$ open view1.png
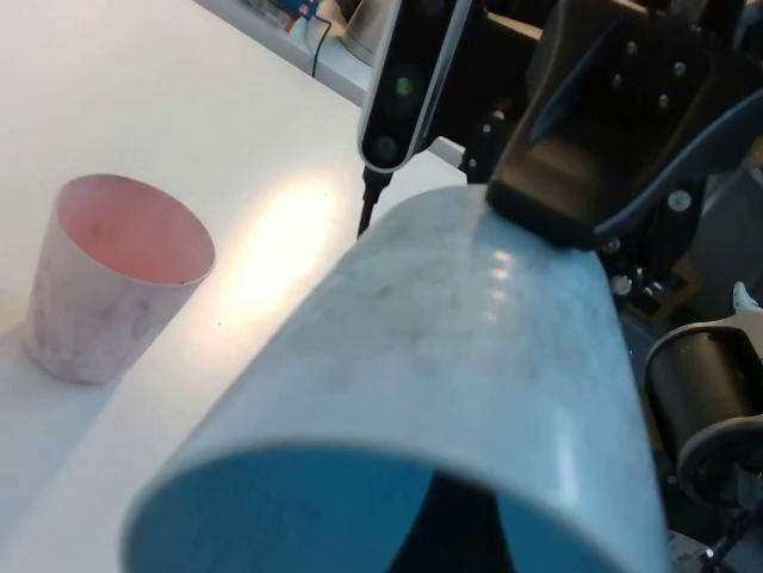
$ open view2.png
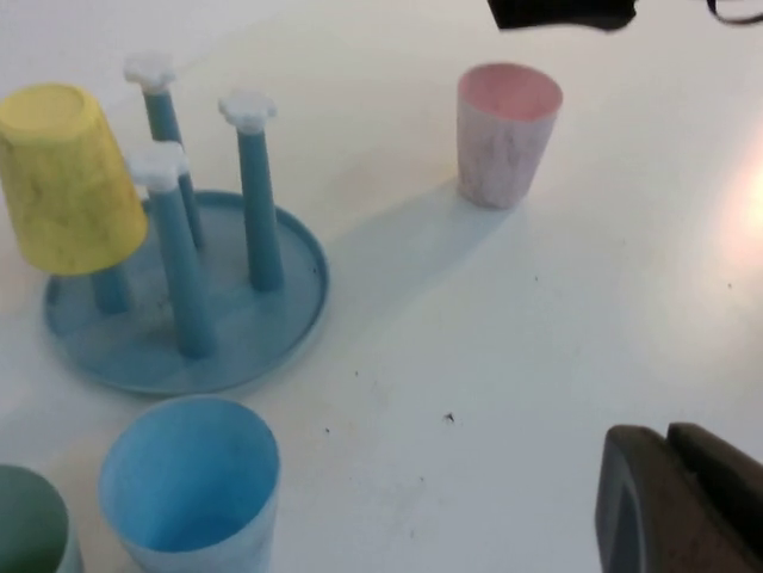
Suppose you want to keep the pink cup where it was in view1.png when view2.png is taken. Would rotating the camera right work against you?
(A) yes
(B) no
(B) no
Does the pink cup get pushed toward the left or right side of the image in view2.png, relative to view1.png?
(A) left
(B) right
(B) right
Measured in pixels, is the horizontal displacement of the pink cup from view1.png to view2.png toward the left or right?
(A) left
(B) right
(B) right
